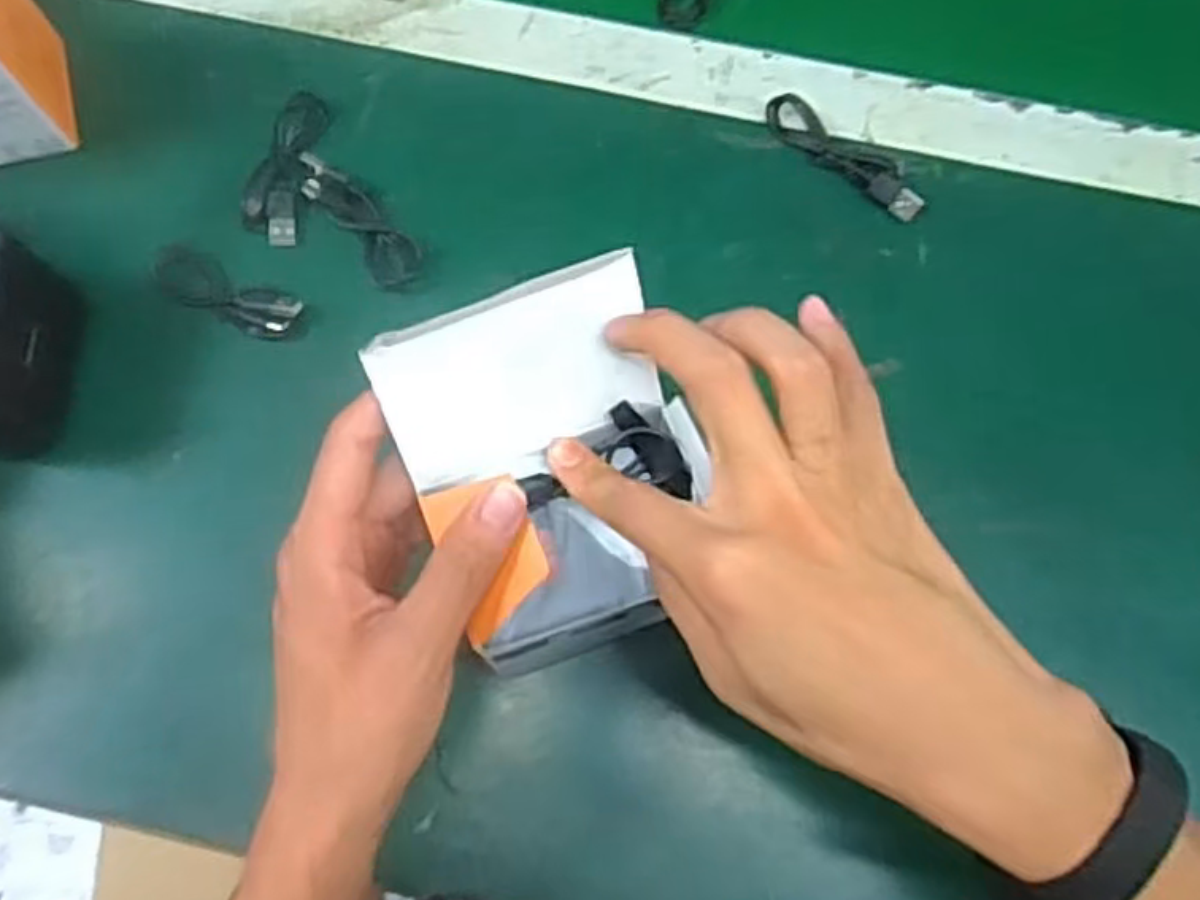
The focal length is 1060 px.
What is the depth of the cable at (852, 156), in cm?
53.2
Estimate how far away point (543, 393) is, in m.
0.33
